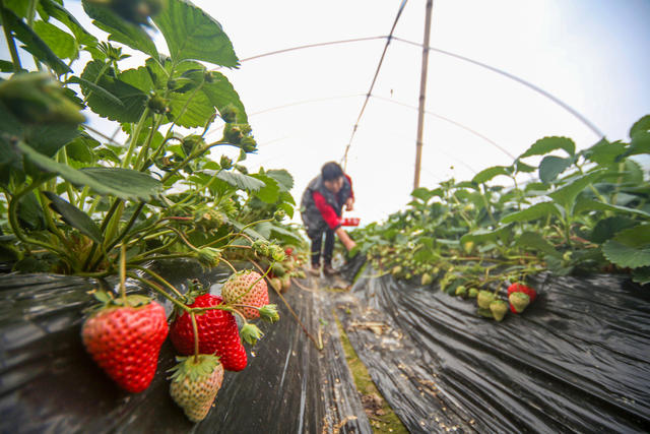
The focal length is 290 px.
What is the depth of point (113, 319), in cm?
12.6
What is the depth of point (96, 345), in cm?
12.6
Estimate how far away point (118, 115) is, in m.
0.197
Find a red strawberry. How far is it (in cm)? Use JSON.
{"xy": [127, 341], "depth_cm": 12.6}
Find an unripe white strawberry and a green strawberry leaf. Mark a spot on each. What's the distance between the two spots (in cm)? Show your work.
Unripe white strawberry: pixel (196, 384), depth ≈ 14.5 cm
Green strawberry leaf: pixel (100, 177), depth ≈ 13.6 cm
Offset in the image plane ≈ 11.0 cm
Depth offset = 14.5 - 13.6 = 0.9 cm
Total distance = √(offset in the image plane² + depth offset²) = √(11.0² + 0.9²) = 11.0 cm
